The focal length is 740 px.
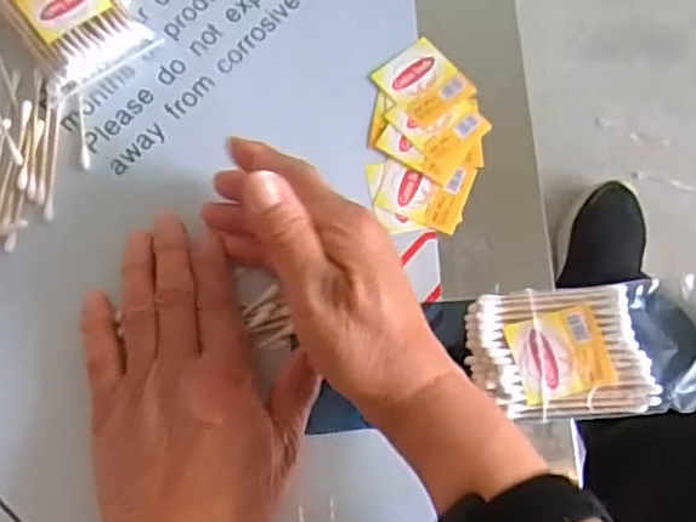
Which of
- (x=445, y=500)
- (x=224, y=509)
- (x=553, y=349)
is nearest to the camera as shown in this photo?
(x=445, y=500)

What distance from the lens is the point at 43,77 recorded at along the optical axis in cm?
38.7

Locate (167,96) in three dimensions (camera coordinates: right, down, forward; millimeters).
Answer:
(-98, -89, 397)

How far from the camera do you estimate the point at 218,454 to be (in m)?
0.309

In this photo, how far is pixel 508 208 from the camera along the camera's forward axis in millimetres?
383

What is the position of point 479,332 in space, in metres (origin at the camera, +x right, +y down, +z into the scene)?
(0.063, 0.034, 0.355)

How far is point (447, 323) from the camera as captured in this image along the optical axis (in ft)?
1.199

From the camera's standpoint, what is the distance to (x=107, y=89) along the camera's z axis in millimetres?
396

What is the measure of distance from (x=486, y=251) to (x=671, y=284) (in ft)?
1.834

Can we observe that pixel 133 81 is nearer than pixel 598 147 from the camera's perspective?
Yes

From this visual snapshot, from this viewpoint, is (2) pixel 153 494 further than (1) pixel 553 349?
No

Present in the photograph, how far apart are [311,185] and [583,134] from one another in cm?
67.4

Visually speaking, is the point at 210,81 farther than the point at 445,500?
Yes

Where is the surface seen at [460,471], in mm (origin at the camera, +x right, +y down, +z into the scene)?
(41, 76, 267)

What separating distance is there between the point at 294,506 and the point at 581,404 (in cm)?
14.2

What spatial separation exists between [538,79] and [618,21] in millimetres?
130

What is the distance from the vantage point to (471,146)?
39.0 cm

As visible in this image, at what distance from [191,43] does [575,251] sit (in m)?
0.536

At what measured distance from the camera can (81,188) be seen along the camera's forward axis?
379 mm

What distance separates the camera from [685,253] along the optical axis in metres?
0.856

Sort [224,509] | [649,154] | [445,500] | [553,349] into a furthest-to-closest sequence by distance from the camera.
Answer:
1. [649,154]
2. [553,349]
3. [224,509]
4. [445,500]

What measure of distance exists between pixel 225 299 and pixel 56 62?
0.514 feet

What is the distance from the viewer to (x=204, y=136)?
15.39 inches
